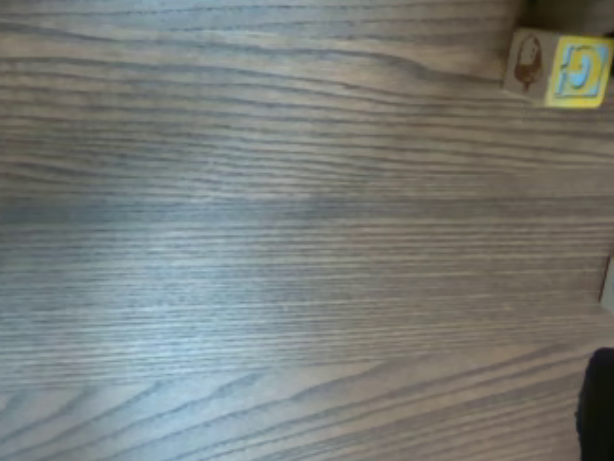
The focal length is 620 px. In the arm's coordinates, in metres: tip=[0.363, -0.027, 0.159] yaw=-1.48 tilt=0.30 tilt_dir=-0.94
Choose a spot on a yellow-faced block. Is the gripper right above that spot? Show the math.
Yellow-faced block: at (558, 67)
Spot straight below the gripper: (143, 125)
Offset right in the image ~ 0.168 m
Offset up in the image ~ 0.024 m
Image right, in the arm's axes = (cos(yaw), sin(yaw)) = (cos(-1.48), sin(-1.48)) = (0.091, -0.996)
Image up, in the arm's axes = (-sin(yaw), cos(yaw)) = (0.996, 0.091)
Move = offset right * image right + offset up * image up = 0.168 * (0.091, -0.996) + 0.024 * (0.996, 0.091) = (0.039, -0.165) m
New position = tip + move = (0.363, -0.027) + (0.039, -0.165) = (0.402, -0.192) m
Distance to move = sqrt(0.039**2 + (-0.165)**2) = 0.170 m
Lined up (within 0.02 m)? 0.170 >= 0.02, so no
